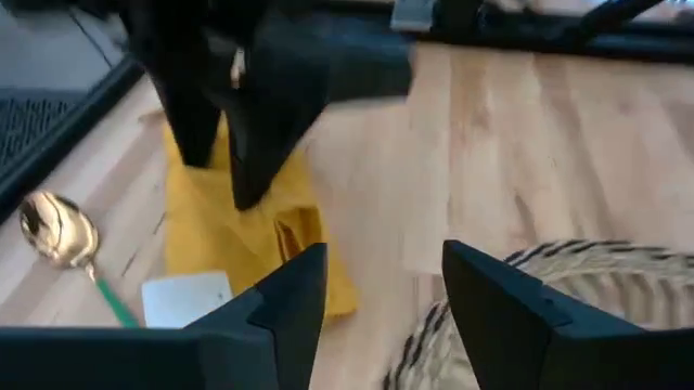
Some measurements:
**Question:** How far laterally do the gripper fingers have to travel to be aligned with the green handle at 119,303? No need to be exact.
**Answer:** It comes to 7 inches left.

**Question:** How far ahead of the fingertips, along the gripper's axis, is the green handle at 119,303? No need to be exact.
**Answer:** 4 inches ahead.

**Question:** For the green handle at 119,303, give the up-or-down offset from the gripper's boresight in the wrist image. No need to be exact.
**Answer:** Go 4 inches down.

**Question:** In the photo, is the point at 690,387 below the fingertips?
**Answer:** Yes.

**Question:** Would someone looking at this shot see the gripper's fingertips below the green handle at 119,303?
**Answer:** No.

